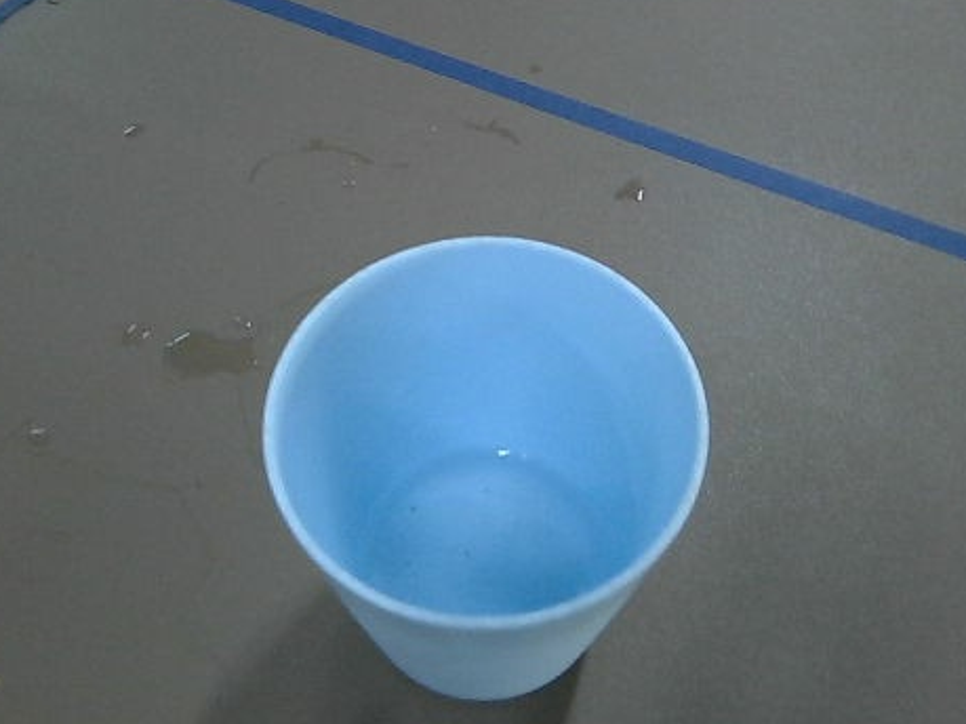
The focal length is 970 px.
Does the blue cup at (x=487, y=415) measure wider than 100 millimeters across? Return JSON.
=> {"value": false}
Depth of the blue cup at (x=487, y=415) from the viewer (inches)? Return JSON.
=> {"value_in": 9.1}
